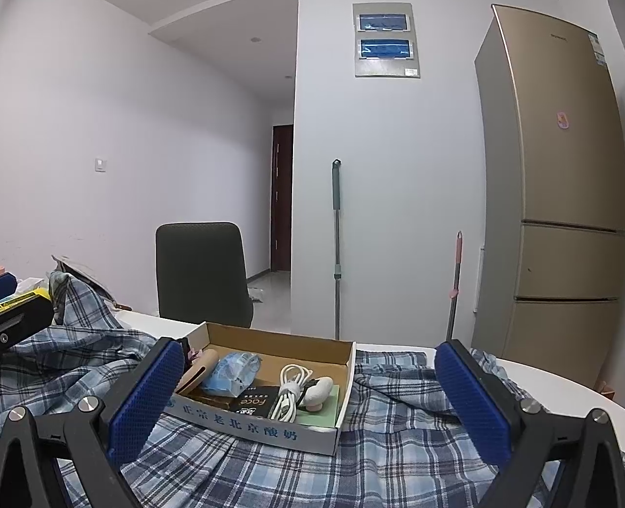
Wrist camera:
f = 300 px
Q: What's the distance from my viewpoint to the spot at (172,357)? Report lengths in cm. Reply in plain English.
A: From the viewpoint of this photo, the spot at (172,357) is 9.7 centimeters away.
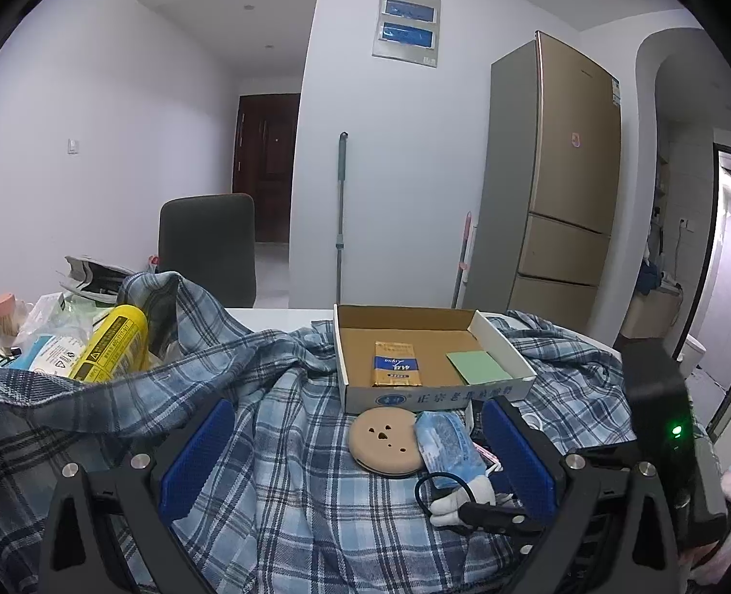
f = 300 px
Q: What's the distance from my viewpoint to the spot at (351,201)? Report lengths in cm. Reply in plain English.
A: From the viewpoint of this photo, the spot at (351,201) is 137.6 centimeters away.
